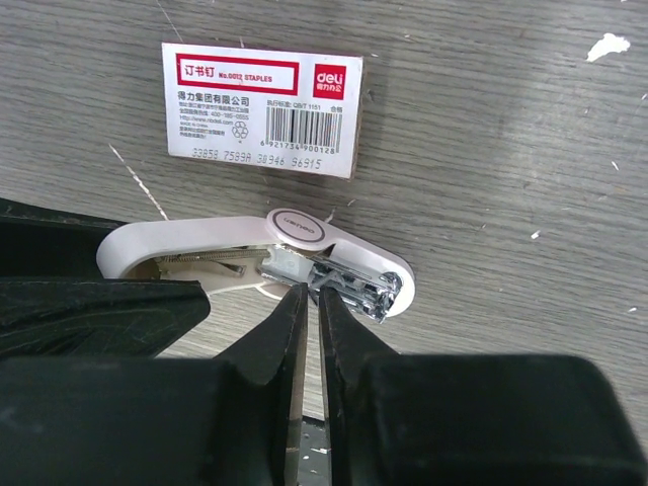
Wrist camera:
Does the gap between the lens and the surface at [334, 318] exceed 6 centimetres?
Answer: Yes
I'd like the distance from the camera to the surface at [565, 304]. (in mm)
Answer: 156 millimetres from the camera.
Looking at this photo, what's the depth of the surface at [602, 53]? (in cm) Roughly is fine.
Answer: 12 centimetres or so.
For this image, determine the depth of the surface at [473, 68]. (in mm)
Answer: It's about 128 millimetres away.
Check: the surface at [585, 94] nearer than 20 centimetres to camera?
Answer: Yes
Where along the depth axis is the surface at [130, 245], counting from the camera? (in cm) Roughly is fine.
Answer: 11 centimetres.
